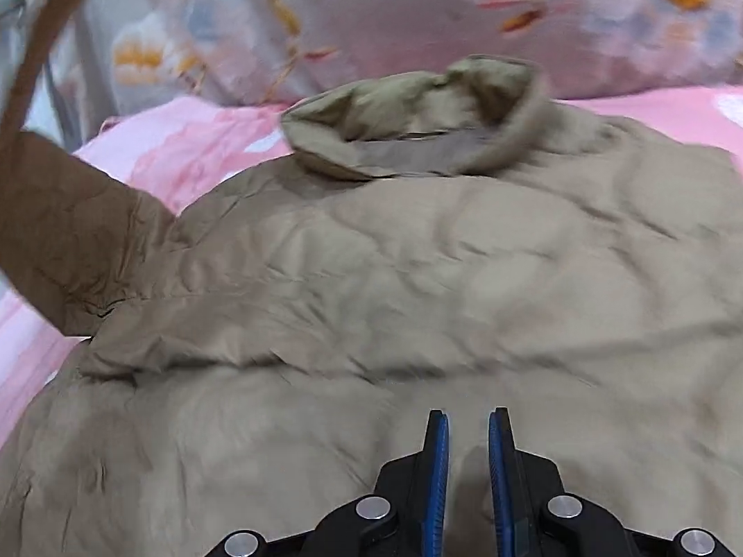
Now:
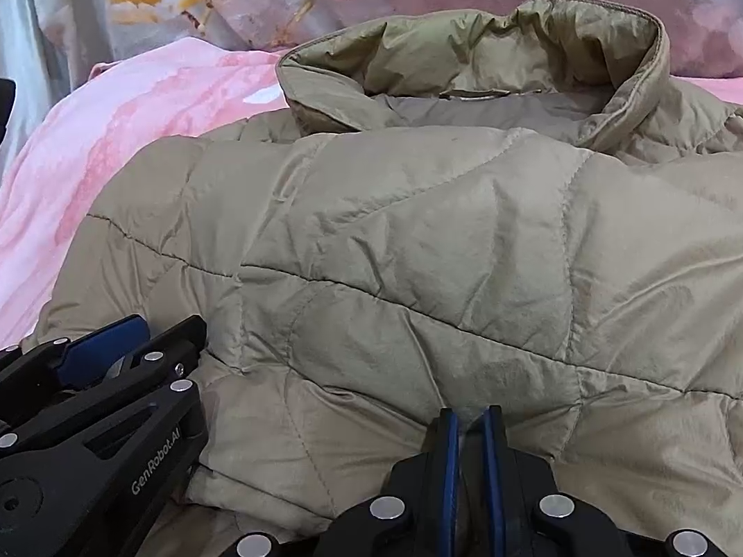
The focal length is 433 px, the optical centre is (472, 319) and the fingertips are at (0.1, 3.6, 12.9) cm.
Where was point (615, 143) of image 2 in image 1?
[506, 160]
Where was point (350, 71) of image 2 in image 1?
[332, 123]
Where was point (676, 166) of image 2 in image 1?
[557, 168]
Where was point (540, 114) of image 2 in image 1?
[469, 145]
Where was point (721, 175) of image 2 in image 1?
[586, 171]
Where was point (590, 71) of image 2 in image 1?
[500, 109]
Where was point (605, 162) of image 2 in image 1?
[475, 183]
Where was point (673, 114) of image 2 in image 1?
[561, 131]
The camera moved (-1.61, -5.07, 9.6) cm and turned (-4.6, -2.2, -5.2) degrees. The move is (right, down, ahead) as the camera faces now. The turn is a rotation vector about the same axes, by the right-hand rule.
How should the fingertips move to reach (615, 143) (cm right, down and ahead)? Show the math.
In image 1: (506, 160)
Lens distortion: too large to triangulate
Estimated depth ~ 18.9 cm
Right of the camera ~ 6.9 cm
Down from the camera ~ -8.5 cm
Offset = (right, down, depth) - fingertips = (6.9, -8.5, 18.9) - (0.1, 3.6, 12.9) = (6.8, -12.1, 6.0) cm
If I closed now, would that point be between the fingertips? no
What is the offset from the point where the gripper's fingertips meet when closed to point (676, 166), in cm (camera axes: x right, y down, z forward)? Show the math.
In image 1: (557, 168)
Lens distortion: too large to triangulate
Estimated depth ~ 16.9 cm
Right of the camera ~ 9.1 cm
Down from the camera ~ -6.8 cm
Offset = (right, down, depth) - fingertips = (9.1, -6.8, 16.9) - (0.1, 3.6, 12.9) = (9.0, -10.4, 4.0) cm
If I closed now, would that point be between the fingertips? no
